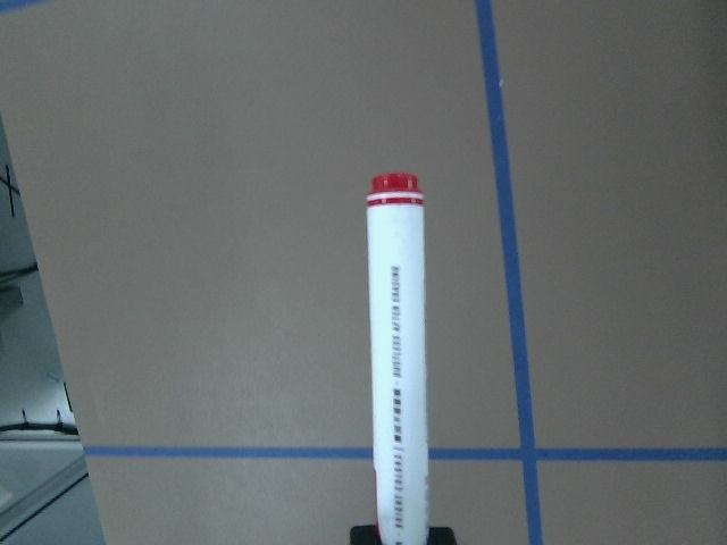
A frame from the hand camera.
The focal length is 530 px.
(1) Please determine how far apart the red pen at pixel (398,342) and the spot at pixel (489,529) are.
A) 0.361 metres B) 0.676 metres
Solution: A
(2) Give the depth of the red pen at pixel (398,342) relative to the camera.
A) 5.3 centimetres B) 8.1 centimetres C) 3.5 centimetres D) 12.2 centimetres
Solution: D
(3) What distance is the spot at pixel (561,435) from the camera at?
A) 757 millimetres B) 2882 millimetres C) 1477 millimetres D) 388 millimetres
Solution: D
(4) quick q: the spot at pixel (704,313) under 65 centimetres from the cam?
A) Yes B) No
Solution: A
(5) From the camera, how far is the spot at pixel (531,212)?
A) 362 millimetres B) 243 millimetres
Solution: A
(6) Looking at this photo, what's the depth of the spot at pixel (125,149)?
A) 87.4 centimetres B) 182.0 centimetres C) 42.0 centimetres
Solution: C
